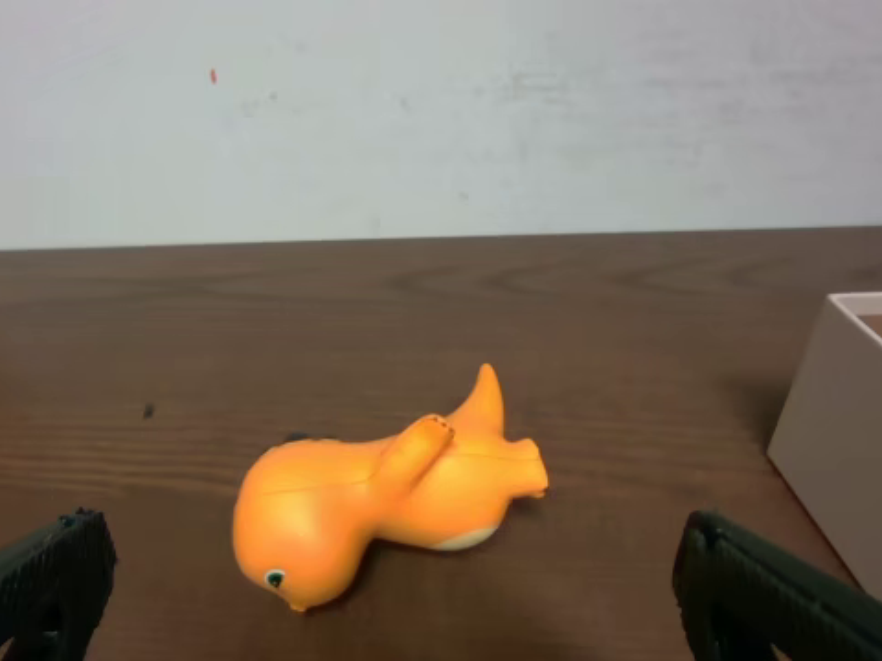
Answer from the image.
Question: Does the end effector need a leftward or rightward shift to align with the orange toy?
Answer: right

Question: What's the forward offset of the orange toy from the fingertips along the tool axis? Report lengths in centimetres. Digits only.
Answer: 13

